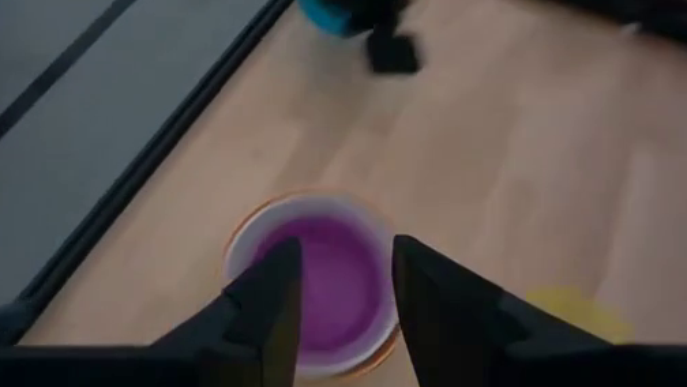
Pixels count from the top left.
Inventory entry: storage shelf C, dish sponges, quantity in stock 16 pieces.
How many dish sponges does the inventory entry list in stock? 16 pieces
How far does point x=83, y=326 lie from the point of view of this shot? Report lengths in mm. Approximately 414 mm
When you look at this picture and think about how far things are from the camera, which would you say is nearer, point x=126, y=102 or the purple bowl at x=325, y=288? The purple bowl at x=325, y=288
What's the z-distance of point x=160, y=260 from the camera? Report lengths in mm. Approximately 447 mm
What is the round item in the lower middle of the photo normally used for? It looks like a bowl, which is normally used for holding food.
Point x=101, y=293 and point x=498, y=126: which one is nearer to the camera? Point x=101, y=293
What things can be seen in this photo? A purple and white bowl, a partly visible blue object, a blurry black object, a yellow patch and two black gripper fingers are in view.
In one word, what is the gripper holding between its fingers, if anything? Nothing
